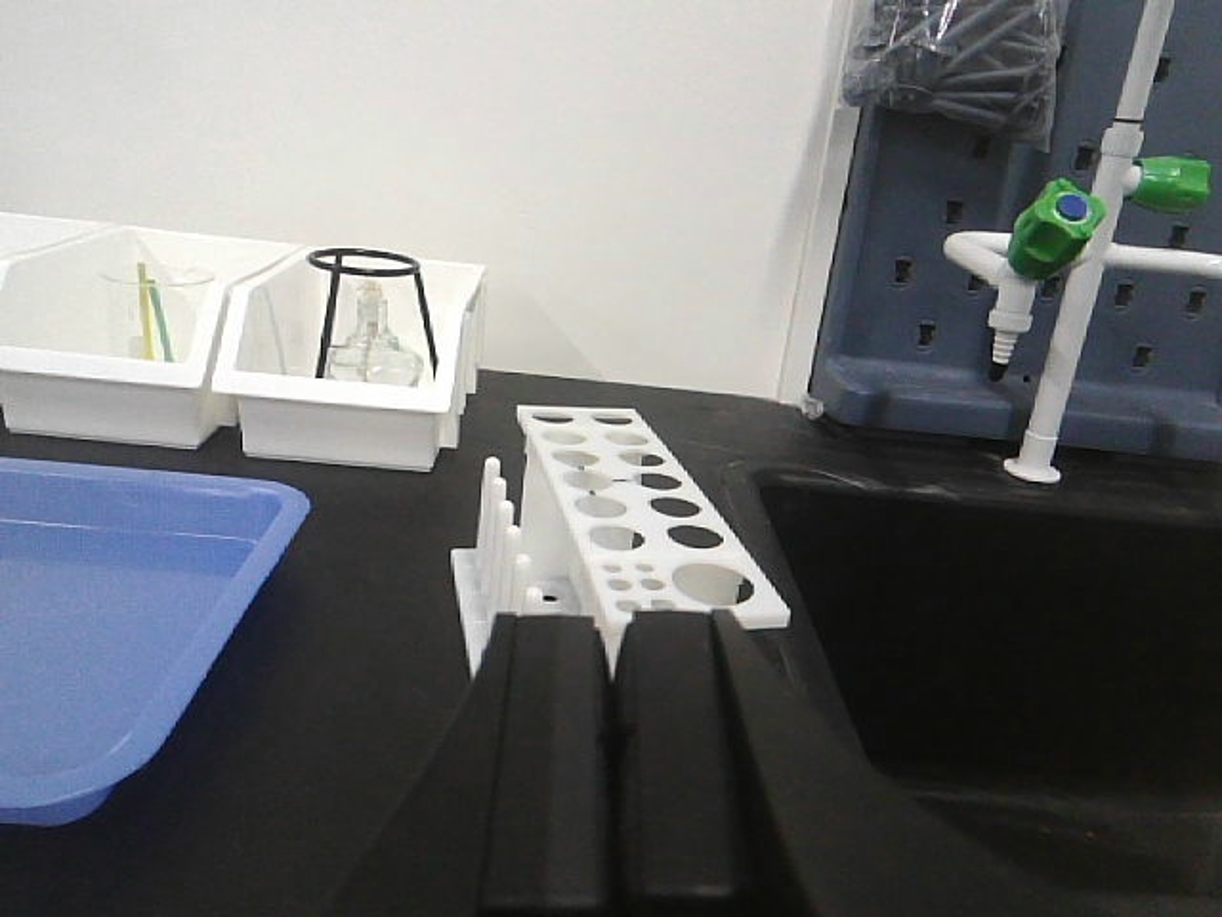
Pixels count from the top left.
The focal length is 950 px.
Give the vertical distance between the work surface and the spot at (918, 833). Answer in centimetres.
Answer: about 21.5 cm
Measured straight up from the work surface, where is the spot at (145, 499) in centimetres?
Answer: about 2.3 cm
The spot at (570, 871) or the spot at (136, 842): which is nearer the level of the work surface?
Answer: the spot at (136, 842)
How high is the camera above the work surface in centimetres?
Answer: about 26.7 cm
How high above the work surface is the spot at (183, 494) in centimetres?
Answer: about 2.7 cm
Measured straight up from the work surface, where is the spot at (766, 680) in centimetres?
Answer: about 21.0 cm
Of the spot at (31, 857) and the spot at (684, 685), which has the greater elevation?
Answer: the spot at (684, 685)
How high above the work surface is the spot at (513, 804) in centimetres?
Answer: about 20.9 cm
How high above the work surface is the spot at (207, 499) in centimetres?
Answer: about 2.6 cm
